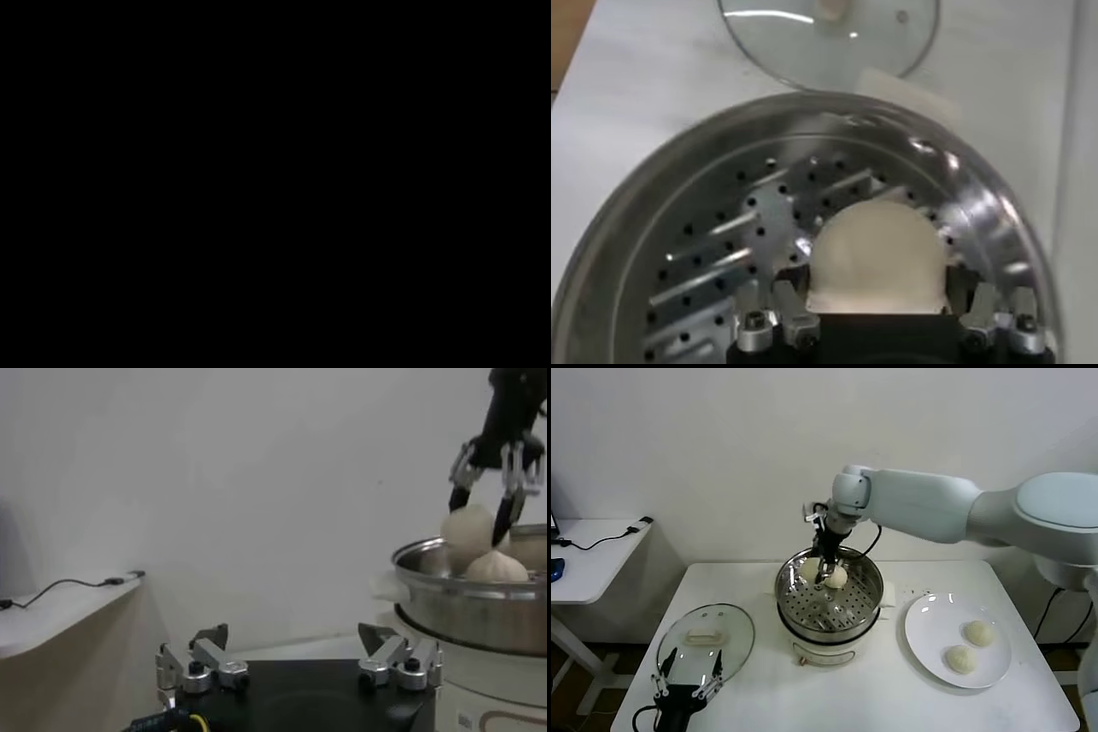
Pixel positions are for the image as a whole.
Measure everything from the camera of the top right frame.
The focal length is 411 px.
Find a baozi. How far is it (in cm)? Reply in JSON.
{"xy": [874, 259], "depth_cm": 21.5}
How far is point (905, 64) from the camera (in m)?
0.52
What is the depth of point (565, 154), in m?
0.44
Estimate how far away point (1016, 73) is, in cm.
54.5
